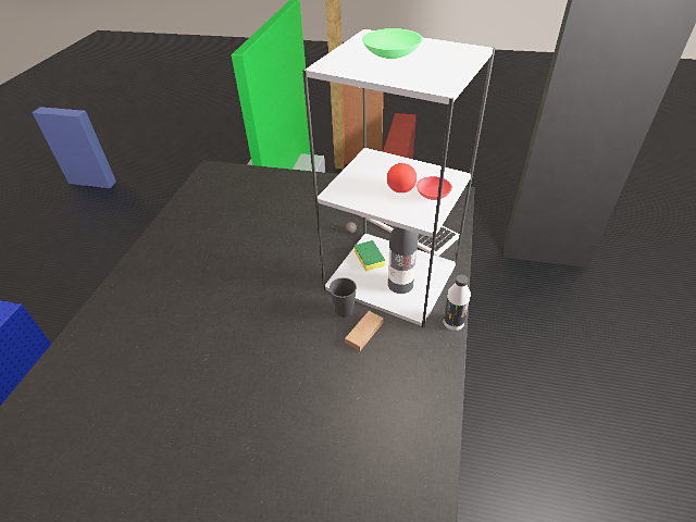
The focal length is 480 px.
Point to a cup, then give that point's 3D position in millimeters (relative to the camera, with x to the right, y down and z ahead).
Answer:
[343,289], at (-14, 81, 1337)

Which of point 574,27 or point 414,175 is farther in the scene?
point 574,27

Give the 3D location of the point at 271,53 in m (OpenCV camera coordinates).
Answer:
(-0.362, -0.979, 2.247)

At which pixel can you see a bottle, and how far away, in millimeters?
(401,260), 1283 millimeters

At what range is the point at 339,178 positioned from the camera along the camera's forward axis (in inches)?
49.05

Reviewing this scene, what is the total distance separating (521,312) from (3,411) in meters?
2.19

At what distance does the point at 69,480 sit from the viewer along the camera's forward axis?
40.40 inches

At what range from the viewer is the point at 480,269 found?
2.72m

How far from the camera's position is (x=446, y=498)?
0.98 meters

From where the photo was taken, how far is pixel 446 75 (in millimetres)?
927

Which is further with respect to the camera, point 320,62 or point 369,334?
point 369,334

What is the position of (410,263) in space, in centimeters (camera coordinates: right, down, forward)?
(17.1, 0.7, 129.8)

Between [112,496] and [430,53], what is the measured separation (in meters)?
1.15

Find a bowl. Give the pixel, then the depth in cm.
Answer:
(431,187), 119.6 cm

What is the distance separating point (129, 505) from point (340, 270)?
795 millimetres

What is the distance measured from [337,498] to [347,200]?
0.67 meters

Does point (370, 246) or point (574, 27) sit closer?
point (370, 246)

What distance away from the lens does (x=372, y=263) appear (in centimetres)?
143.1

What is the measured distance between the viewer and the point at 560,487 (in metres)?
1.84

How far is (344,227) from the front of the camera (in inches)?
63.86
